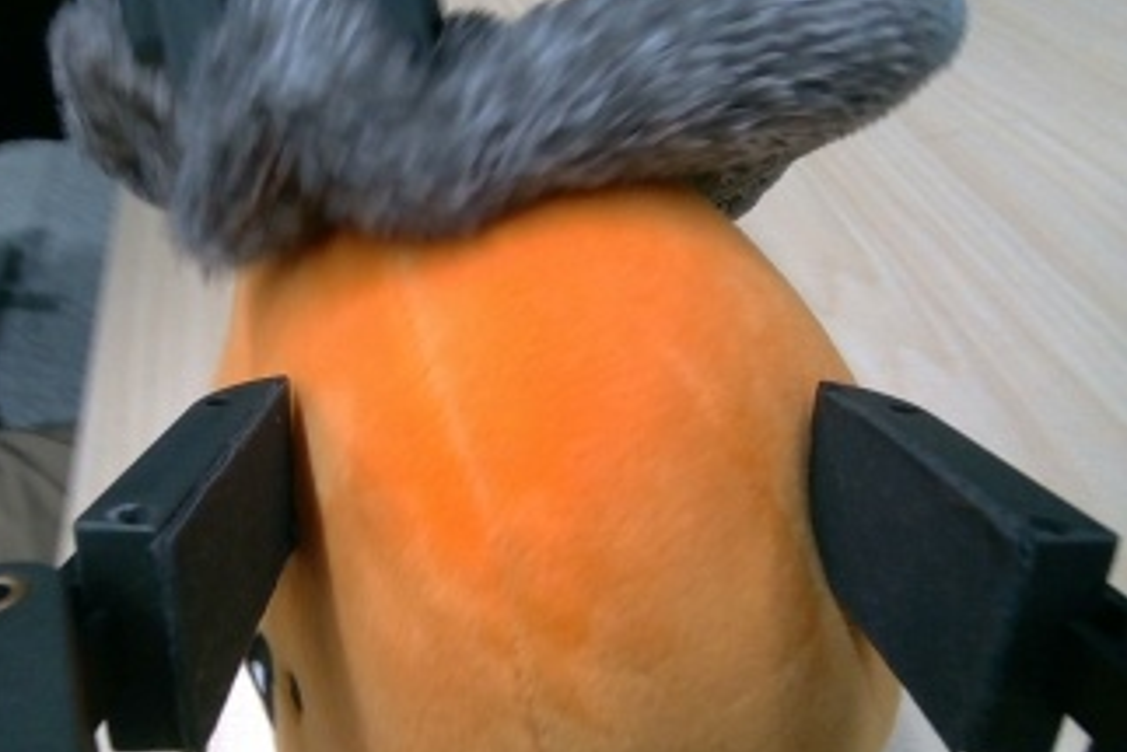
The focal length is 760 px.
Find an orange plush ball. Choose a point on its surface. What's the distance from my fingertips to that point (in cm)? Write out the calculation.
Where the fingertips would meet: pixel (532, 415), depth ≈ 11.2 cm
Orange plush ball: pixel (558, 624), depth ≈ 8.7 cm
Ahead = object depth − fingertip depth = 8.7 − 11.2 = -2.5 cm
Right of the fingertips ≈ 0.1 cm
Down from the fingertips ≈ 2.2 cm
Total distance = √(ahead² + right² + down²) = √((-2.5)² + 0.1² + 2.2²) = 3.3 cm
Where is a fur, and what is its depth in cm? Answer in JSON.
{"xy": [722, 57], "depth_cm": 9.5}
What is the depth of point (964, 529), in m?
0.07
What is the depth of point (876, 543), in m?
0.08
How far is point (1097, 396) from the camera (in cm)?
21.4
